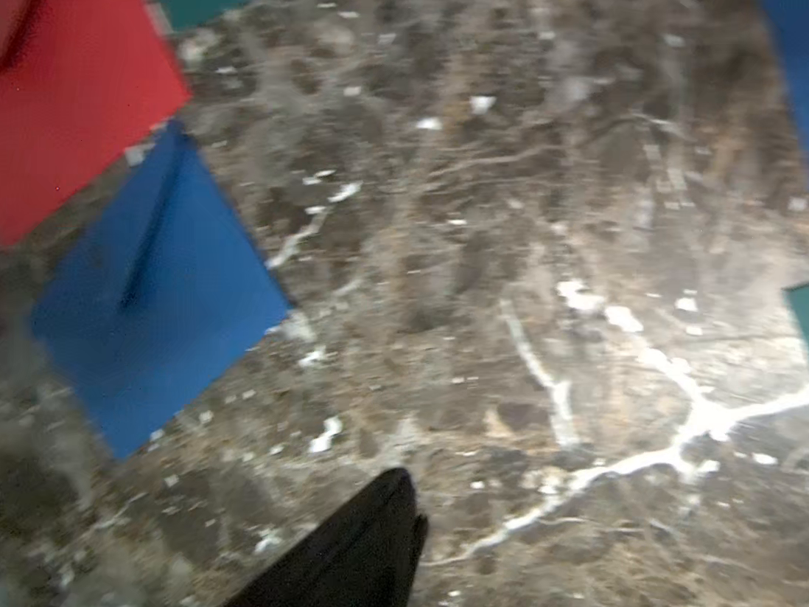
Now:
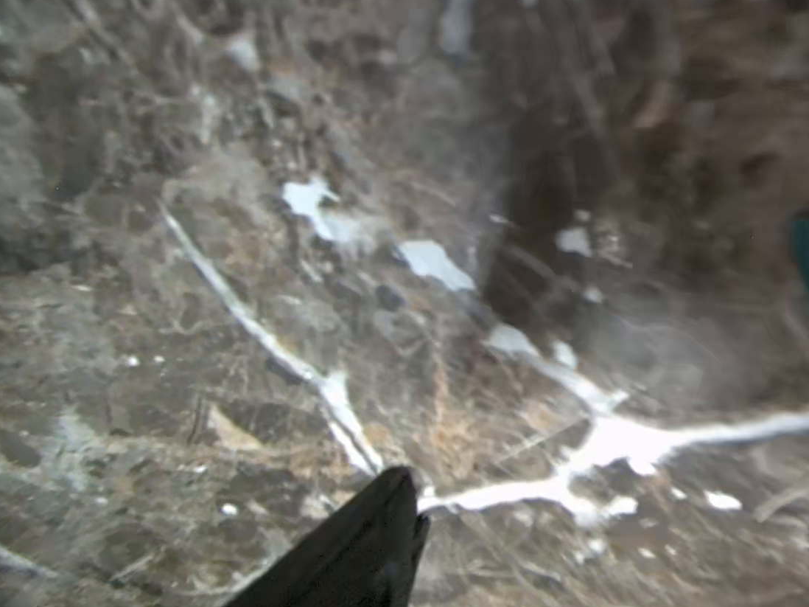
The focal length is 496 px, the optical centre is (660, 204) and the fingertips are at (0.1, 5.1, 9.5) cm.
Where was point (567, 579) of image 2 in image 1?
[676, 531]
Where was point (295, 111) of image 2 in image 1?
[573, 251]
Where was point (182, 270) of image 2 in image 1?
[501, 326]
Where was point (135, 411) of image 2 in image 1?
[447, 413]
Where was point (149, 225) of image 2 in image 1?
[492, 304]
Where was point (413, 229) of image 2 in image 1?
[614, 301]
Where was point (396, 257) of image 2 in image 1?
[604, 315]
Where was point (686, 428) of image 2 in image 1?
[741, 407]
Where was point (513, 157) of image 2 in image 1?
[661, 267]
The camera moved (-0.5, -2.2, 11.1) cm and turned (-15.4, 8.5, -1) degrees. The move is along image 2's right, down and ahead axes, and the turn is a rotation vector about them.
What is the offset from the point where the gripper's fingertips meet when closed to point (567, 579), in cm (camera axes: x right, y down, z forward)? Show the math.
In image 1: (676, 531)
Lens distortion: small
With the camera's turn undone = (676, 531) rotated by (15.4, -8.5, 1) degrees = (600, 366)
Parallax in y = 366 − 579 = -213 px
Pixels from centre = 366 − 204 = 162 px
Depth = (focal length × move down − pixels from centre × move ahead) ÷ parallax = (496 × (-2.2) − 162 × 11.1) ÷ (-213) = (-1091.2 − 1798.2) ÷ (-213) = -2889.4 ÷ (-213) = 13.6 cm
Right of the camera ≈ -2.6 cm
Down from the camera ≈ 9.6 cm
Offset = (right, down, depth) − fingertips = (-2.6, 9.6, 13.6) − (0.1, 5.1, 9.5) = (-2.7, 4.5, 4.1) cm
Is that point where the fingertips would close? no
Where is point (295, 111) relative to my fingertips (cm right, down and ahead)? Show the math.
In image 1: (573, 251)
Lens distortion: small
With the camera's turn undone = (573, 251) rotated by (15.4, -8.5, 1) degrees = (493, 113)
Parallax in x = 493 − 295 = 198 px
Pixels from centre = 493 − 660 = -167 px
Depth = (focal length × move right − pixels from centre × move ahead) ÷ parallax = (496 × (-0.5) − (-167) × 11.1) ÷ 198 = (-248 − (-1853.7)) ÷ 198 = 1605.7 ÷ 198 = 8.1 cm
Right of the camera = (x − centre x) × depth ÷ focal length = (295 − 660) × 8.1 ÷ 496 = -6.0 cm
Down from the camera = (y − centre y) × depth ÷ focal length = (111 − 204) × 8.1 ÷ 496 = -1.5 cm
Offset = (right, down, depth) − fingertips = (-6.0, -1.5, 8.1) − (0.1, 5.1, 9.5) = (-6.1, -6.6, -1.4) cm
Is that point where the fingertips would close? no
